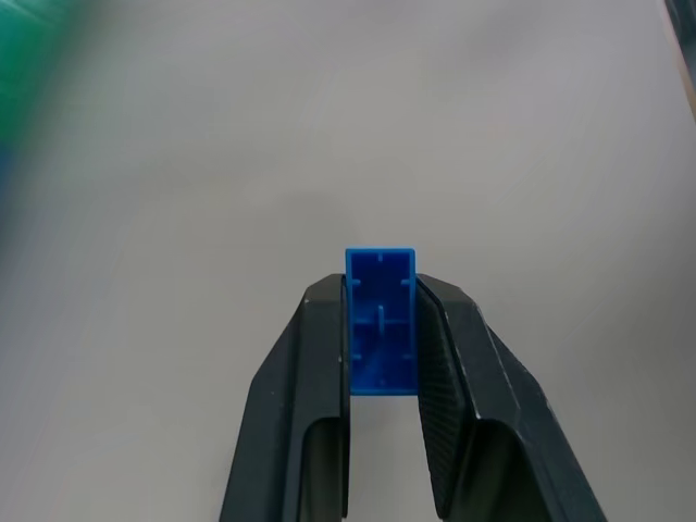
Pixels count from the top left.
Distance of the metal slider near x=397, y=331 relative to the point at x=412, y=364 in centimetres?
no metal slider in view

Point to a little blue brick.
x=382, y=322

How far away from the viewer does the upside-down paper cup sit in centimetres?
upside-down paper cup not found

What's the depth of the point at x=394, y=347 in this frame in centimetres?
about 8.8 centimetres

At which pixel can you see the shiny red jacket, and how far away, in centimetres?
shiny red jacket not found

